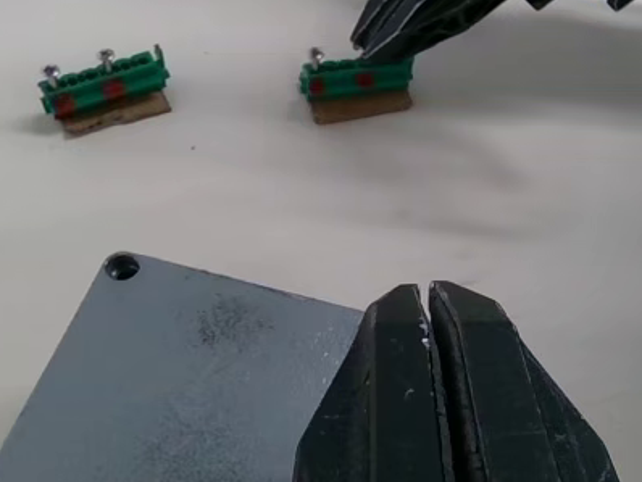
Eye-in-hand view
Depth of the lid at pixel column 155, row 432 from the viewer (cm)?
12.8
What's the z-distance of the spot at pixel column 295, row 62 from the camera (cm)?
28.4
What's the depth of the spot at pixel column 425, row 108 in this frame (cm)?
27.2
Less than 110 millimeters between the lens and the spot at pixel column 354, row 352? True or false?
True
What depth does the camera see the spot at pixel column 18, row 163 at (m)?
0.241
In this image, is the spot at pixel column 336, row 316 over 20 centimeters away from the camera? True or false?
False
